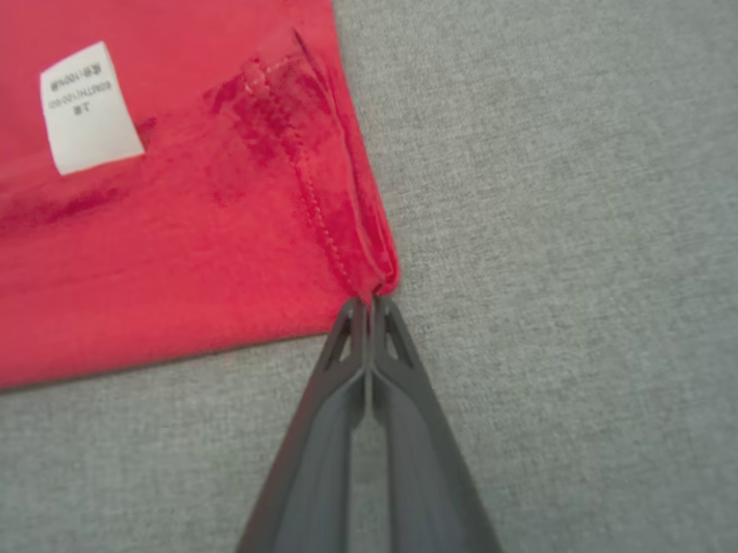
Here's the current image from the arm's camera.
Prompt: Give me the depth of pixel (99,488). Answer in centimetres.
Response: 9.9

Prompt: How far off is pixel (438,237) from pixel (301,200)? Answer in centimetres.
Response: 4.0

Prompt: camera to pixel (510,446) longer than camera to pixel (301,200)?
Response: no

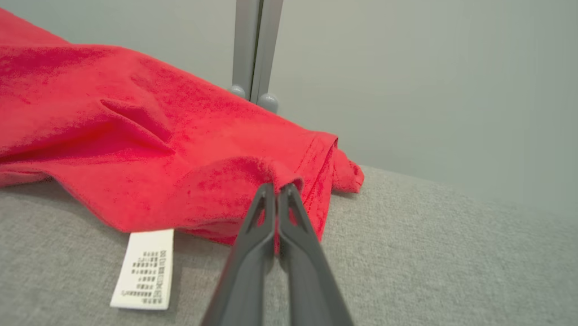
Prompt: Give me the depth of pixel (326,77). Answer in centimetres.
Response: 51.2

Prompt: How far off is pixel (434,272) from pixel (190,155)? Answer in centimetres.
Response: 16.9

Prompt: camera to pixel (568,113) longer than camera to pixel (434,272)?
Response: yes

